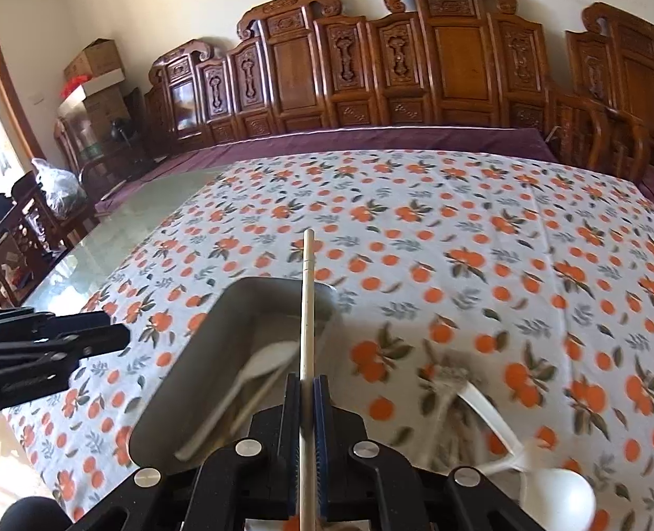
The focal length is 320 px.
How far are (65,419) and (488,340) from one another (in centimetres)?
49.3

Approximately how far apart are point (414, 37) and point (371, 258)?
112.4 cm

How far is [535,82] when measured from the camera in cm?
87.8

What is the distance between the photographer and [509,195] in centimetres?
44.9

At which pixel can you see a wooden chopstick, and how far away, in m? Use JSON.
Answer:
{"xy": [307, 319], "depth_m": 0.140}

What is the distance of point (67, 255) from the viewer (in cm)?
68.7

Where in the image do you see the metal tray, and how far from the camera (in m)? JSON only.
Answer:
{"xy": [203, 351], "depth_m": 0.281}

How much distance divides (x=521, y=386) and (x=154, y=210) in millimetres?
804

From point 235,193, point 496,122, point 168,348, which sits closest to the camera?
point 168,348

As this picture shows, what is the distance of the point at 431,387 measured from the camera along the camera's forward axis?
0.24 meters

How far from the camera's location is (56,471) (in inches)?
8.38

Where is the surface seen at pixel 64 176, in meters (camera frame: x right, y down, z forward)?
(-1.543, -0.601, 1.417)

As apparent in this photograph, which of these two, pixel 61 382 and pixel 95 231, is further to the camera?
pixel 95 231

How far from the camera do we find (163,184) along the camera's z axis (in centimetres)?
87.2

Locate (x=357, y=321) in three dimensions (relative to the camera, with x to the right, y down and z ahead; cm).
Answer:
(3.0, 5.5, 31.7)

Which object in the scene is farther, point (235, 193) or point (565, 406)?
point (235, 193)

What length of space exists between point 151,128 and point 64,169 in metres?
0.64

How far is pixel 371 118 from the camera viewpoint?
4.045ft

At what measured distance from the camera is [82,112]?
1358 mm
